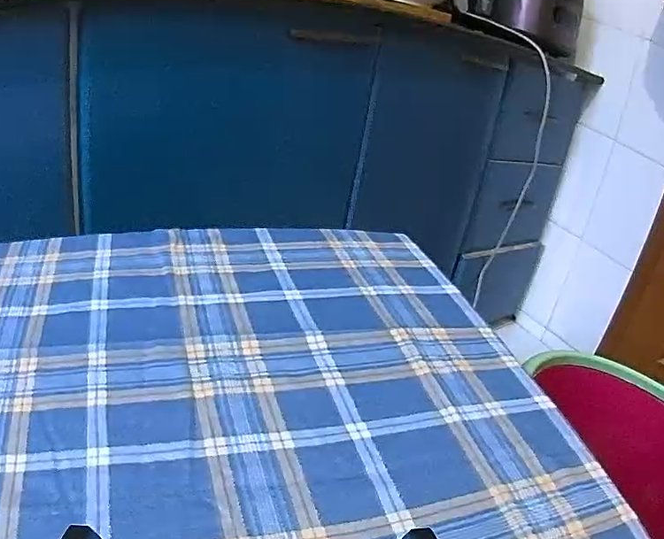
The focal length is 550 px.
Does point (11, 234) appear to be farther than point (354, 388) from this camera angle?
Yes

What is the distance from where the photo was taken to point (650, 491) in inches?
18.68

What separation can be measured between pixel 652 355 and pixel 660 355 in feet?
0.079

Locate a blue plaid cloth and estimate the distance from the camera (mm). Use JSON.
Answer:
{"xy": [180, 427], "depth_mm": 291}

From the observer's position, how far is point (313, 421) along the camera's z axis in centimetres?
31.6

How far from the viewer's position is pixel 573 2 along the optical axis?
110.9 cm

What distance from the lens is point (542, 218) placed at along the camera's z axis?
1445 millimetres

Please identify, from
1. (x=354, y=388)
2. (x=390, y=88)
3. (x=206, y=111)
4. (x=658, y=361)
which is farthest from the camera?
(x=658, y=361)

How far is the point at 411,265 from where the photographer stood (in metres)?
0.530

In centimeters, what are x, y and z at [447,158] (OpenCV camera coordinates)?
(23.1, -22.6, 106.5)

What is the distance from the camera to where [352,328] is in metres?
0.407

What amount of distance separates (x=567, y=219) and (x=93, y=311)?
1356 mm

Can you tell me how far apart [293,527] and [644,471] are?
0.436 m

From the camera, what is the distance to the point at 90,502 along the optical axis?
0.767ft

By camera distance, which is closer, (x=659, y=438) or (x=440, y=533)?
(x=440, y=533)

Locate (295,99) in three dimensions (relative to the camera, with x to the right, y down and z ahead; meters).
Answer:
(-0.047, -0.252, 0.780)

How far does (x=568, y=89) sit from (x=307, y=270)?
1085mm

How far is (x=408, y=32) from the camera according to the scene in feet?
2.792
